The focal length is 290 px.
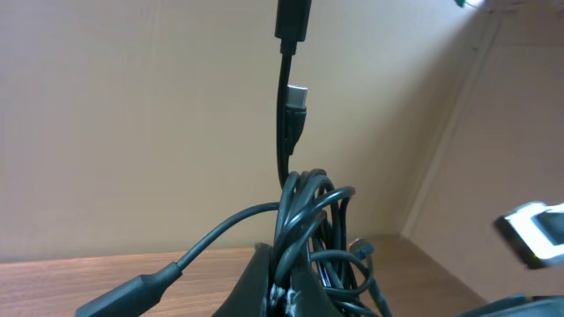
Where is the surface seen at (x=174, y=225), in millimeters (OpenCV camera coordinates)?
(-255, 156, 669)

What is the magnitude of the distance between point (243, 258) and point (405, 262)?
504 mm

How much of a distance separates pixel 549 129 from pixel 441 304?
1.660 feet

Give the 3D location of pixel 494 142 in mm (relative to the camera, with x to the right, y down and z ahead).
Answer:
(590, -48, 786)

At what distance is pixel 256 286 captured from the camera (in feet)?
0.214

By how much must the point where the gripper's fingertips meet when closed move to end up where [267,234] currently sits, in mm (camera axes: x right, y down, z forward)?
(-41, 174, 694)

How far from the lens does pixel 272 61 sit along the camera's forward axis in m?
0.618

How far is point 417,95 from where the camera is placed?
82.3cm

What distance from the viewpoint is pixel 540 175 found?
692mm

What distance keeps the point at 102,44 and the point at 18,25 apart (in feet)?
0.361

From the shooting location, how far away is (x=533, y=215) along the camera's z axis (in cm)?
20.1

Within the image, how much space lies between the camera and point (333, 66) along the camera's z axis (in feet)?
2.233

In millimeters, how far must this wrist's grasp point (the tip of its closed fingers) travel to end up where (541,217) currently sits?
210

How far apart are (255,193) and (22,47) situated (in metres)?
0.513

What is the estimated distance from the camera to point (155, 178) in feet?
2.006

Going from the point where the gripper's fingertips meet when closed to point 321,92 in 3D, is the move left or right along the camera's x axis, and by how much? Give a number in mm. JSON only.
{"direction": "right", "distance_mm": 95}

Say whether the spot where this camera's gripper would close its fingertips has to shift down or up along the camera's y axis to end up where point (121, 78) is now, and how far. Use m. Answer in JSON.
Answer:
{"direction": "up", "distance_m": 0.182}

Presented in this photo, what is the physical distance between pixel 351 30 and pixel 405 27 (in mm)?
169

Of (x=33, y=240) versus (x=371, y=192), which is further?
(x=371, y=192)

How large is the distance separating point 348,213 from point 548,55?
64.5cm

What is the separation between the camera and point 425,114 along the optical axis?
34.09 inches

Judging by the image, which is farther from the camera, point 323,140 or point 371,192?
point 371,192

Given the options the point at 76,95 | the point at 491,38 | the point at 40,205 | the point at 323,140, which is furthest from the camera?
the point at 491,38

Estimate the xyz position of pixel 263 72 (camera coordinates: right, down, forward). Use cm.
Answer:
(-4.2, -18.8, 61.8)

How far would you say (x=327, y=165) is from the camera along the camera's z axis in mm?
786

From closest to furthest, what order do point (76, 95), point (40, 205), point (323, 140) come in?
point (76, 95) → point (40, 205) → point (323, 140)
